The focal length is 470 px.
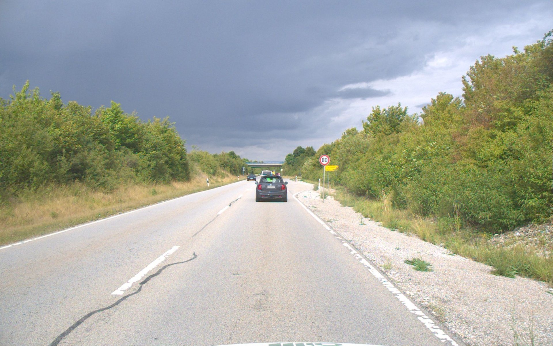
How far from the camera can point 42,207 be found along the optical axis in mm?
19110

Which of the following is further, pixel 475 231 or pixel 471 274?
pixel 475 231

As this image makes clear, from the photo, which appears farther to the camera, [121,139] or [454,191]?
[121,139]

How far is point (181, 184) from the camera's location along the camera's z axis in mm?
50623

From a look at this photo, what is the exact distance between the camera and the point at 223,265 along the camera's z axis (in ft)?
25.9

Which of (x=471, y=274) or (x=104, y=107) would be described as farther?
(x=104, y=107)

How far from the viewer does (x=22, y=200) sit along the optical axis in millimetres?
18803

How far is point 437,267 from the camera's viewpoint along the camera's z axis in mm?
8318

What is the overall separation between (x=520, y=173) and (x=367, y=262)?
631cm

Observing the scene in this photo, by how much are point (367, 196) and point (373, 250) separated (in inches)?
707

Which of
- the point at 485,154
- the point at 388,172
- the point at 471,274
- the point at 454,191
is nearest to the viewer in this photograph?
the point at 471,274

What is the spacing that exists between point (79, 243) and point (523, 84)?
46.9 ft

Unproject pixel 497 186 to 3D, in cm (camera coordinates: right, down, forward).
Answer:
(607, 44, 1307)

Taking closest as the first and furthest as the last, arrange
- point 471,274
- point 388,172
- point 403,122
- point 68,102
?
1. point 471,274
2. point 388,172
3. point 68,102
4. point 403,122

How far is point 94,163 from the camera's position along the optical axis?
27834mm

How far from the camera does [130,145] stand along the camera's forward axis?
135 feet

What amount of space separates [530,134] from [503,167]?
2470 millimetres

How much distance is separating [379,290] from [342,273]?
1182mm

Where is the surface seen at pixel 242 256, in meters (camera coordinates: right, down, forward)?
(-0.71, 1.53, 8.71)

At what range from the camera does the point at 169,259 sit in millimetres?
8398

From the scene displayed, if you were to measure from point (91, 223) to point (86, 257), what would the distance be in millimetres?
7062

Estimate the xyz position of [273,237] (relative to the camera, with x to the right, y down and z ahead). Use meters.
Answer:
(-0.19, 1.55, 11.24)

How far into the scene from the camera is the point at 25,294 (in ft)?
19.3
